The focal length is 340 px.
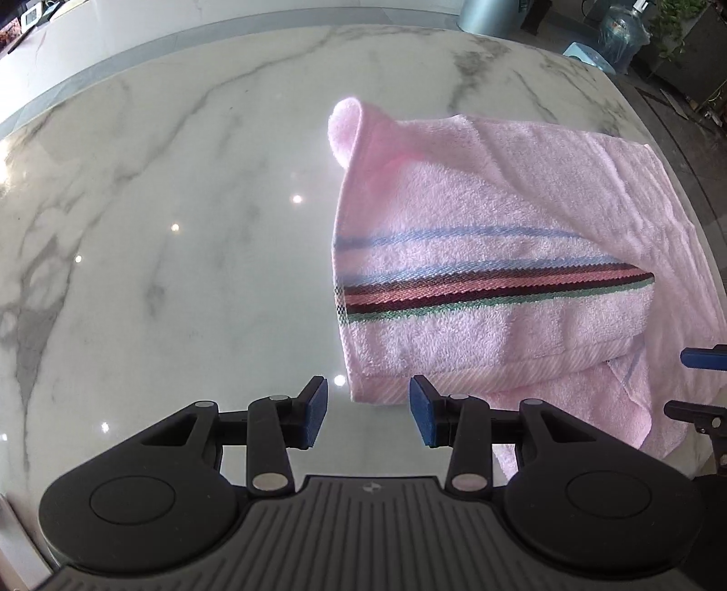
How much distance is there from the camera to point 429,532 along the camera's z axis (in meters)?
0.047

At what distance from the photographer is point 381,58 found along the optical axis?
0.828 feet

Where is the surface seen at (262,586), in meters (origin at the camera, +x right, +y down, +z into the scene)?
(-0.015, 0.041, 0.035)

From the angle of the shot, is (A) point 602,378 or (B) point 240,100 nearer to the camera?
(A) point 602,378

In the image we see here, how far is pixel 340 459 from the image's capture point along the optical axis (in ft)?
0.508

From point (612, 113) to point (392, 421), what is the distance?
459 mm

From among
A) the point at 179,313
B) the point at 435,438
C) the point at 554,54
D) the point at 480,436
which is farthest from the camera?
the point at 554,54

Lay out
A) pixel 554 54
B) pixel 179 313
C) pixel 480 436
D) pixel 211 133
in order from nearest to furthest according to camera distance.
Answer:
pixel 480 436, pixel 179 313, pixel 211 133, pixel 554 54

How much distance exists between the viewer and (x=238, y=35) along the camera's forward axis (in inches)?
10.61

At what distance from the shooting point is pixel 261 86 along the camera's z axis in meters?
0.223

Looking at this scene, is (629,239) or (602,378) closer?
(602,378)

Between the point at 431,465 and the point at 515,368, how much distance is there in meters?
0.068

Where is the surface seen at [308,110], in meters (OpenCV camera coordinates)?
(-0.044, -0.143, 0.219)

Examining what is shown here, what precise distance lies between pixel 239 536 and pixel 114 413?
15.3cm

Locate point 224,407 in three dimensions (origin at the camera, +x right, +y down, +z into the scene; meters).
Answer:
(-0.072, 0.052, 0.154)

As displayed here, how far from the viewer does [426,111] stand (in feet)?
0.775

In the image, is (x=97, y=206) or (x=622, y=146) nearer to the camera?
(x=97, y=206)

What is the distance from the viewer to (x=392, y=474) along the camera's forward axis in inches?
6.14

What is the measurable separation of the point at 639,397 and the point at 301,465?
22.9 cm

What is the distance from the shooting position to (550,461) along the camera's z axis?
0.061 meters

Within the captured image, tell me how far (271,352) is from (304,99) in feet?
0.623

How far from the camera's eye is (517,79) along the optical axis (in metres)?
0.278

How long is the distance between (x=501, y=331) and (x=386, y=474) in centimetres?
9.5
